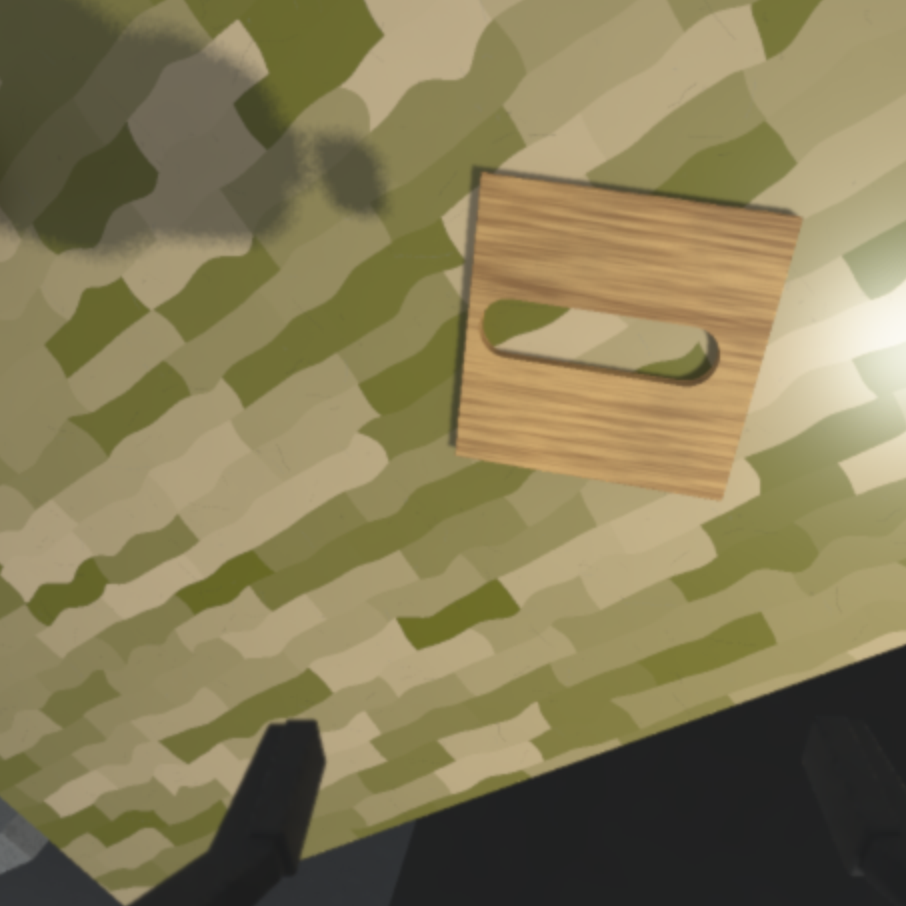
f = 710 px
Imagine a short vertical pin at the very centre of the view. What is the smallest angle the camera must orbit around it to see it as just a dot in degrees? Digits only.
26

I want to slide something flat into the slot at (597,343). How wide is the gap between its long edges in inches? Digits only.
1.1

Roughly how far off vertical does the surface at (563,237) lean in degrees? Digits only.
90

